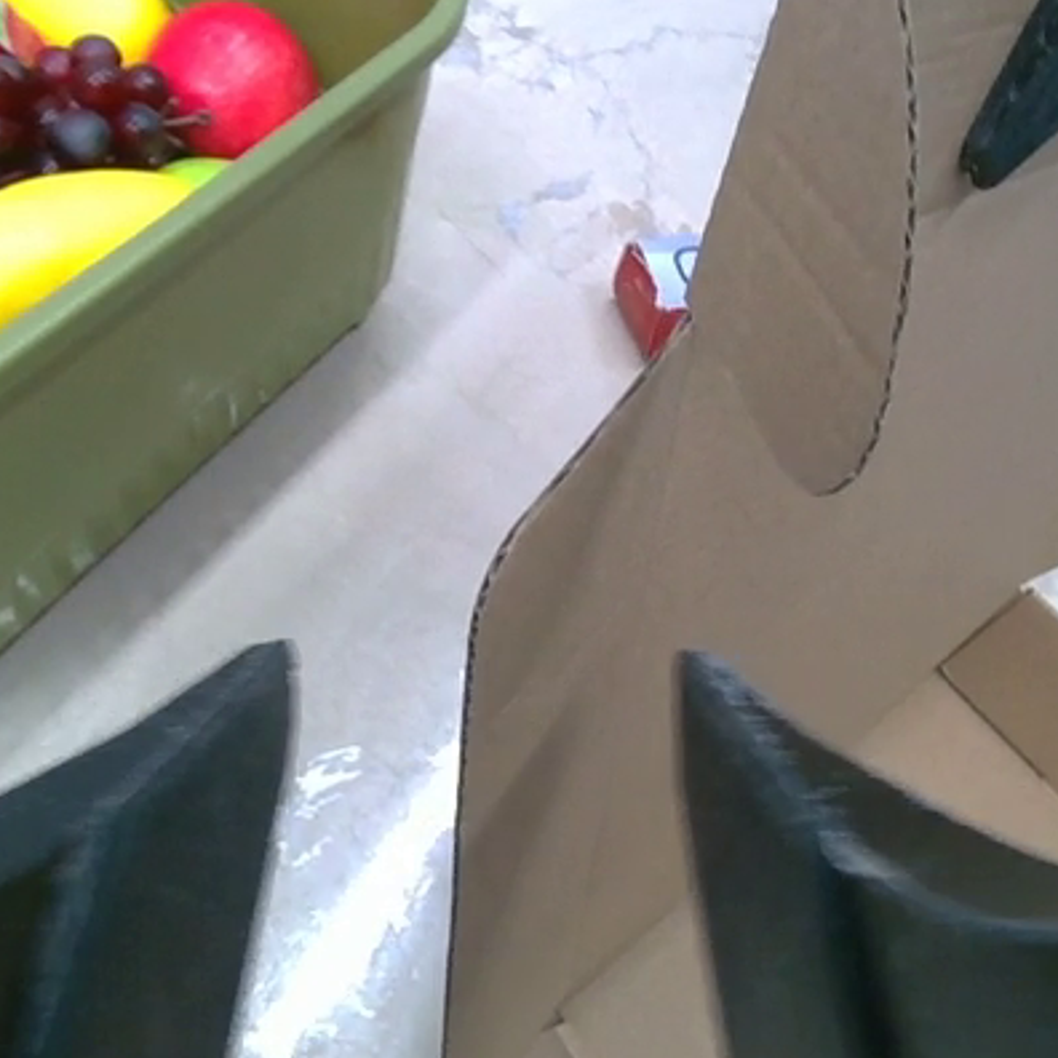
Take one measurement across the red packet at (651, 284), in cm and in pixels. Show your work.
True size: about 5.2 cm
Opposite edges: (639, 346), (661, 239)
Size in the image = sqrt((661 - 639)^2 + (346 - 239)^2) = 109 px
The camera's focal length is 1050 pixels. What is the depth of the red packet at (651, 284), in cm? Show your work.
Distance = focal length * true size / size in the image = 1050 * 5.2 / 109 = 50.1 cm
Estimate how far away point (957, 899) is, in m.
0.06
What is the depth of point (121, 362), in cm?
31.0
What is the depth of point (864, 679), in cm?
32.6
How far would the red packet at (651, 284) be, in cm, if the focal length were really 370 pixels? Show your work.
Distance = focal length * true size / size in the image = 370 * 5.2 / 109 = 17.7 cm
